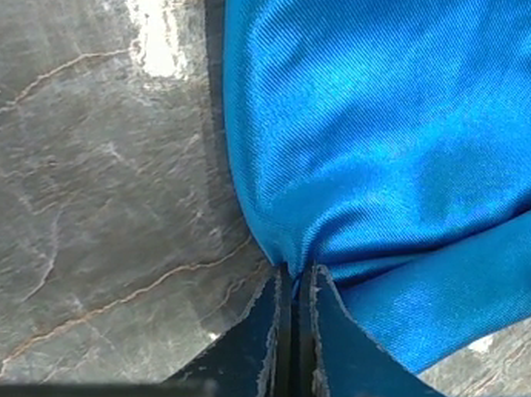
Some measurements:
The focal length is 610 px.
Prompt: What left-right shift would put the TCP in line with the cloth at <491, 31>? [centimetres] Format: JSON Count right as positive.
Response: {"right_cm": 5.0}

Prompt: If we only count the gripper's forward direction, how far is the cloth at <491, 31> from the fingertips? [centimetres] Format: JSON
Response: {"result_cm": 5.2}

